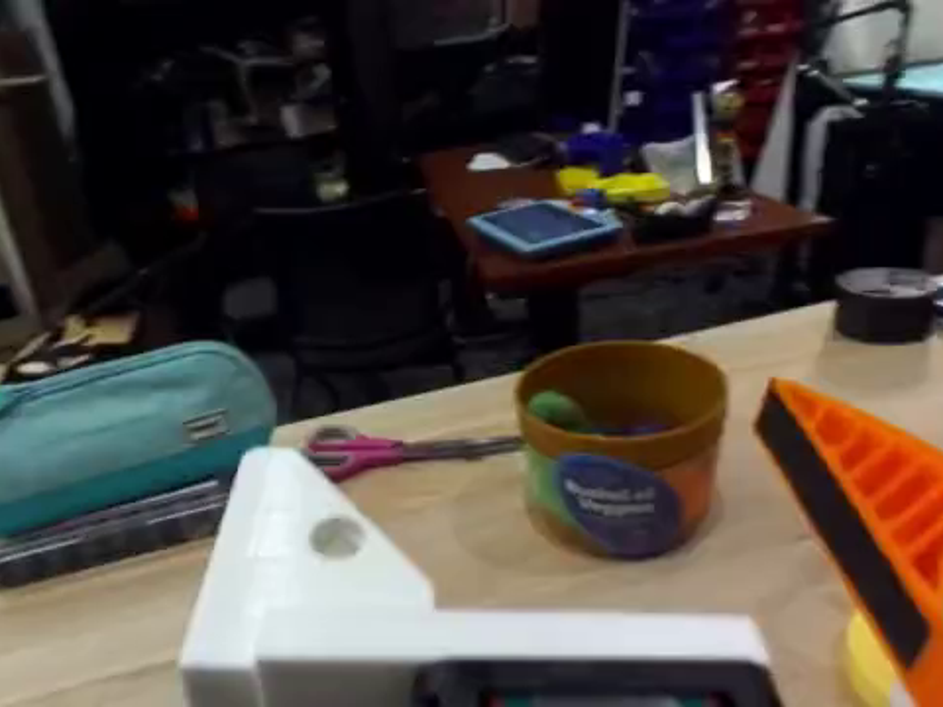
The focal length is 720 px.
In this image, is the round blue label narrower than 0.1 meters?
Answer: yes
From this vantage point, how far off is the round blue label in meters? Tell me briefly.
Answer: Approximately 0.437 meters.
